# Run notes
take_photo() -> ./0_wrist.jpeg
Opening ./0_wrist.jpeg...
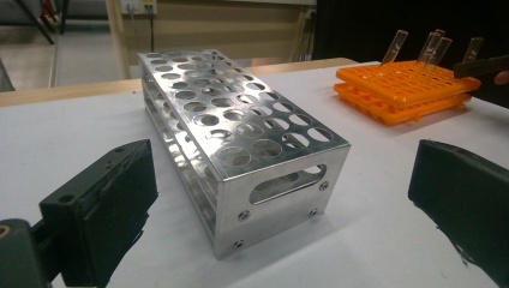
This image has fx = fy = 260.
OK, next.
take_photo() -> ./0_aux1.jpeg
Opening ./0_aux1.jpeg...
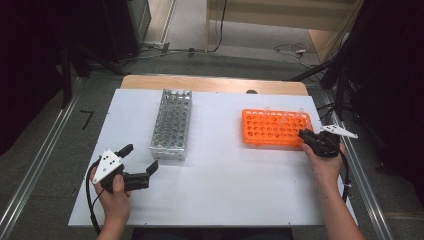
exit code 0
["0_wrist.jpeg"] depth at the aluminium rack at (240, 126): 8 inches.
